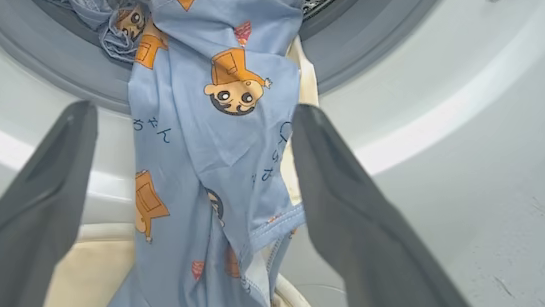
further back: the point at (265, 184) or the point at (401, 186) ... the point at (401, 186)
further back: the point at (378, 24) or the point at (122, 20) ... the point at (122, 20)
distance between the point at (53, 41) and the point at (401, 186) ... 30 centimeters
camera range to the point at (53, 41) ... 35 centimeters
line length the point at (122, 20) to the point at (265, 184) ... 18 centimeters
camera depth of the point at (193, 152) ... 36 centimeters
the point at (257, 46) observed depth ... 36 centimeters
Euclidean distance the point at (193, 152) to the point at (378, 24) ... 16 centimeters
